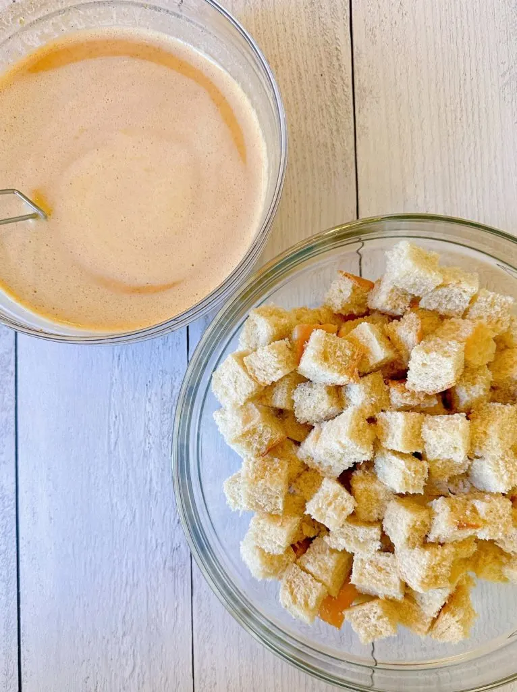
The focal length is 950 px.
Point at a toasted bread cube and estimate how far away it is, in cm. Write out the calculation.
Pixel: (250, 429)
Edges: (213, 417), (285, 438)
Apparent size = sqrt((285 - 213)**2 + (438 - 417)**2) = 75 px
True size ~ 3.6 cm
Distance = focal length * true size / apparent size = 950 * 3.6 / 75 = 45.6 cm
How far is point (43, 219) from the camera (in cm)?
49.7
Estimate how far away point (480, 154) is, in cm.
51.7
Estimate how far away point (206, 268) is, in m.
0.495
